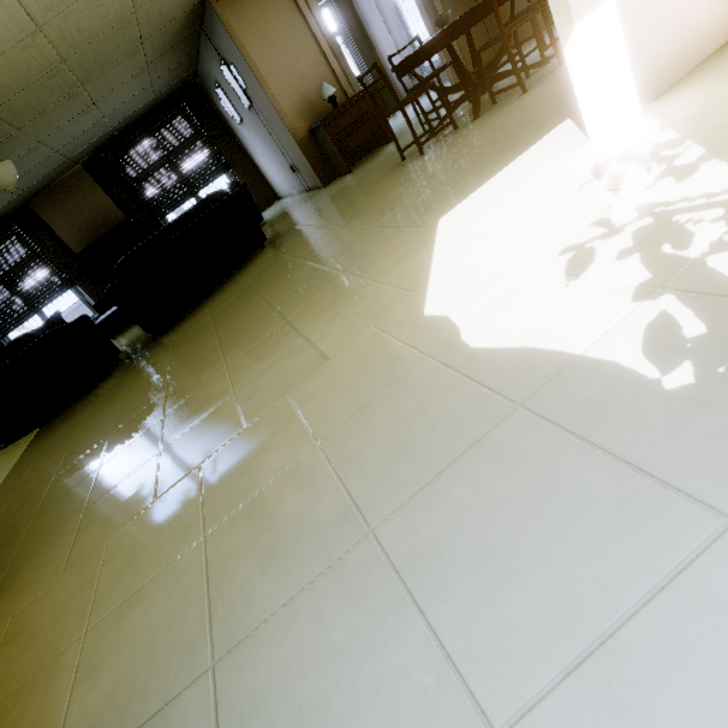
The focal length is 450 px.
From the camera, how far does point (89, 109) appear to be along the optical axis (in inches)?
289

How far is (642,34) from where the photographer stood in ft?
7.23

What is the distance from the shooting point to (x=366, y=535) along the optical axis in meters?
1.11

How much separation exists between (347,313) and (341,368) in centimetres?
57

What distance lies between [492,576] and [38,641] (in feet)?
5.68

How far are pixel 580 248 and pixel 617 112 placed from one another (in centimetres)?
113

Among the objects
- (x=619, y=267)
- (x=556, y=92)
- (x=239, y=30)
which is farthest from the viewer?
(x=239, y=30)

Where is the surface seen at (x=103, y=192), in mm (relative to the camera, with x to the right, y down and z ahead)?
(-5488, -3563, 9880)

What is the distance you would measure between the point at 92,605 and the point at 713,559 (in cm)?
186

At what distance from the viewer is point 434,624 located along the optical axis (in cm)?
83

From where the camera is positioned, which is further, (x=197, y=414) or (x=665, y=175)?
(x=197, y=414)

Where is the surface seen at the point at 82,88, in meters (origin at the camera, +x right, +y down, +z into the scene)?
(-3.90, -3.79, 6.61)

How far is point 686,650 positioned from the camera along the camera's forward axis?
603 millimetres

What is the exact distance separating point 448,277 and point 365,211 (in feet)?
8.03

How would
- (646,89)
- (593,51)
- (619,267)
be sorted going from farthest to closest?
(646,89) > (593,51) > (619,267)

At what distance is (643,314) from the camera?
118cm

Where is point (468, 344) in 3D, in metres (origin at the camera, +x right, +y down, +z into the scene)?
(0.35, -0.06, 1.54)

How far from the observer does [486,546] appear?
0.90 metres

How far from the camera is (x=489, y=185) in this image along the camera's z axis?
275 centimetres

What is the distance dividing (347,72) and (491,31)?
2.67m

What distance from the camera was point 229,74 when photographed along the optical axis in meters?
7.82

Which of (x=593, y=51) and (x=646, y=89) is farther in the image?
(x=646, y=89)

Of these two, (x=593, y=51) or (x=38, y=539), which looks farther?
(x=38, y=539)
